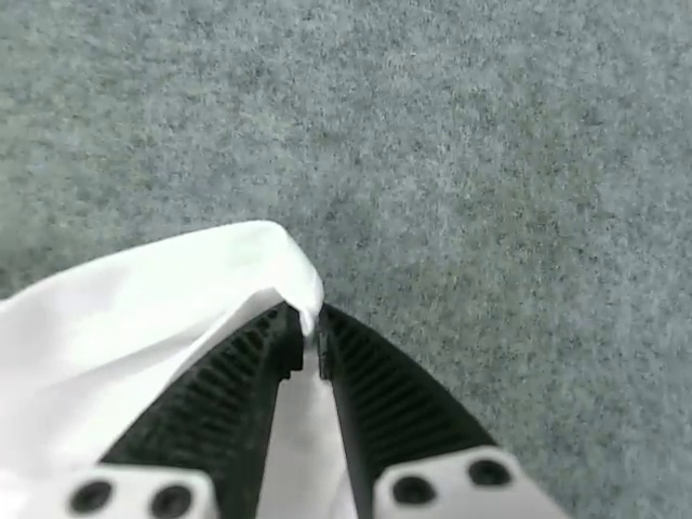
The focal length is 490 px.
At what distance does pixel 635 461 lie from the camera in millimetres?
178

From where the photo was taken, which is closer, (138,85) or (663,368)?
(138,85)

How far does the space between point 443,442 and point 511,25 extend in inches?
6.58

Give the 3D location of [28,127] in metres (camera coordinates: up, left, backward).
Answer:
(0.038, 0.095, -0.150)

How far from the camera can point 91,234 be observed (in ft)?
0.493

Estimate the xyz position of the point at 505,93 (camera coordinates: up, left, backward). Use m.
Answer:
(0.060, -0.063, -0.187)

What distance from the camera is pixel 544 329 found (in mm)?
177

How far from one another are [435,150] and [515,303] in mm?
62

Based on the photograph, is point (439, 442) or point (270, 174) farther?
point (270, 174)

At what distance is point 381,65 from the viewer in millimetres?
176

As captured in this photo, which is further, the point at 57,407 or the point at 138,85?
the point at 138,85

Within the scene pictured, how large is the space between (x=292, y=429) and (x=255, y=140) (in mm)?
92

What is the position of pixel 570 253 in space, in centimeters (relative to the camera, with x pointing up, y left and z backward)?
(-0.1, -8.6, -18.4)

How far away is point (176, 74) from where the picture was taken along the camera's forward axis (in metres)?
0.161

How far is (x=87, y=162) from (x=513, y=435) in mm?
165

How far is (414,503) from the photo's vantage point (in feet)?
0.242

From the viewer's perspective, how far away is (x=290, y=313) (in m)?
0.130

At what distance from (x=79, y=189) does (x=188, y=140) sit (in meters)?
0.036

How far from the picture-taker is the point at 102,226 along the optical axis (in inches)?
5.95

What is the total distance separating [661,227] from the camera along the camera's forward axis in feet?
0.638

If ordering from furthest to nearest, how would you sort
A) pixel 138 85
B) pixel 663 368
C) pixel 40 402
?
pixel 663 368 > pixel 138 85 > pixel 40 402

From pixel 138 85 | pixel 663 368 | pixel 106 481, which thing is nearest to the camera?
pixel 106 481

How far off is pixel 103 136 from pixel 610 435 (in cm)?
20.1
